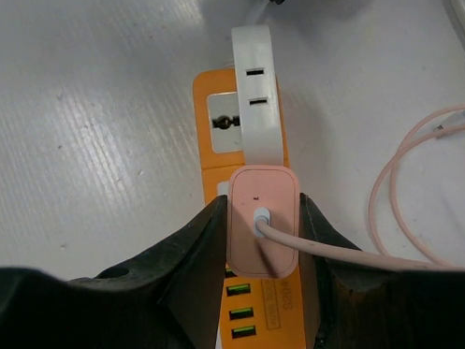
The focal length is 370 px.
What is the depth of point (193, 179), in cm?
22.8
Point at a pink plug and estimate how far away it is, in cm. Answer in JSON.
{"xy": [263, 229], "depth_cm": 10.6}
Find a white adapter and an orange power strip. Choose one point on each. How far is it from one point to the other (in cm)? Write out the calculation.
White adapter: pixel (254, 87), depth ~ 15.7 cm
Orange power strip: pixel (257, 338), depth ~ 5.6 cm
Offset across the image ~ 5.9 cm
Depth offset = 15.7 - 5.6 = 10.1 cm
Total distance = sqrt(offset across the image**2 + depth offset**2) = sqrt(5.9**2 + 10.1**2) = 11.7 cm
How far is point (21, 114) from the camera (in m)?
0.225
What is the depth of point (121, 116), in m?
0.230
